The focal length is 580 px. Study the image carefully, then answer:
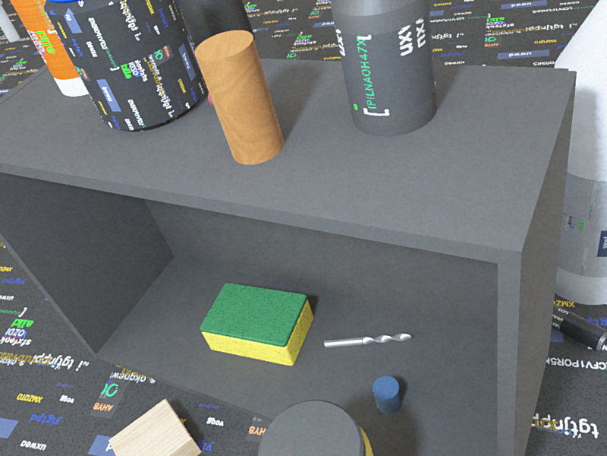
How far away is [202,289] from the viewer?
2.244 feet

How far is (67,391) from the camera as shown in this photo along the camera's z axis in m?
0.632

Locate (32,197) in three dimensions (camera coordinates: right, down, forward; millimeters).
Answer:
(-253, -28, 545)

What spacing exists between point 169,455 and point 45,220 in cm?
24.9

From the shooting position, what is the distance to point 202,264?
0.715m

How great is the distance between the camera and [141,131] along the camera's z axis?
1.355 feet

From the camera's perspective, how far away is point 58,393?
63.2 cm

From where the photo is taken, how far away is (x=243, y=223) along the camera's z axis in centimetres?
61.7

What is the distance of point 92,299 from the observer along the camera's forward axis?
629 mm

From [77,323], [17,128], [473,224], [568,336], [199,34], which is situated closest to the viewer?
[473,224]

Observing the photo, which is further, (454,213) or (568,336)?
(568,336)

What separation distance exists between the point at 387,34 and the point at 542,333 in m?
0.260

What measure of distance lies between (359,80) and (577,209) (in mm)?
273

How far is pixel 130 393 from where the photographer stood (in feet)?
2.004

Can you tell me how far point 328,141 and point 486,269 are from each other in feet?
0.728

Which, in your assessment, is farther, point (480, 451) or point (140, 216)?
point (140, 216)

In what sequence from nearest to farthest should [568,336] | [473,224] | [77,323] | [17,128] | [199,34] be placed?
[473,224]
[17,128]
[568,336]
[77,323]
[199,34]

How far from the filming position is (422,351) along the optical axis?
558 millimetres

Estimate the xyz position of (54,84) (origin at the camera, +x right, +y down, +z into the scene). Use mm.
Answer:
(-217, -124, 509)

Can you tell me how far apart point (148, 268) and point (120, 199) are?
0.099 metres

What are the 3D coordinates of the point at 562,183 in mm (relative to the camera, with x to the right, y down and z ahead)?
(170, -29, 384)

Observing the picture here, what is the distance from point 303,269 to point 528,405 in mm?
271

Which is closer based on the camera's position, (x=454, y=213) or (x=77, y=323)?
(x=454, y=213)
